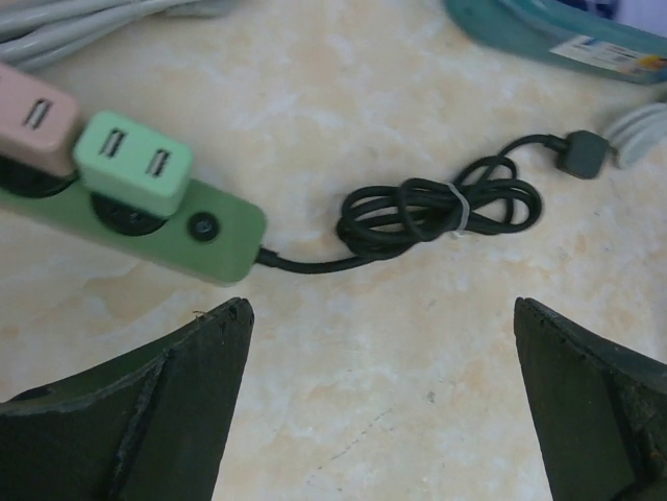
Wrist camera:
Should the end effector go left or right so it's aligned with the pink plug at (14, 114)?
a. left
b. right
a
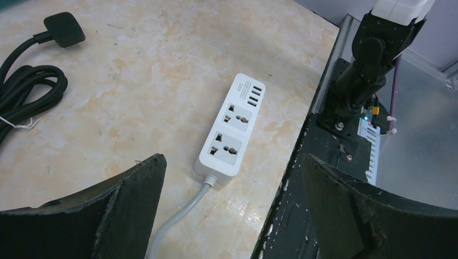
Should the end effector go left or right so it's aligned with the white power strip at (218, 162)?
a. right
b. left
b
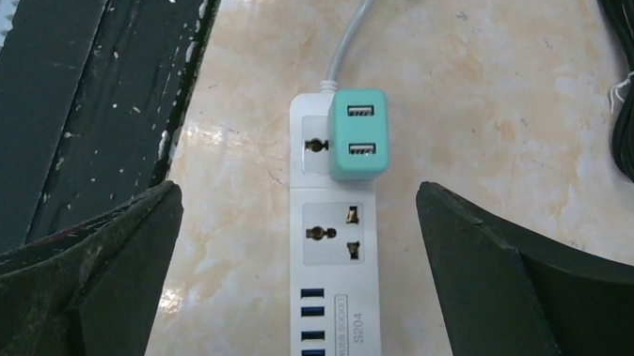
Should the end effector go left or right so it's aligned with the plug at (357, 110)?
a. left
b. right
b
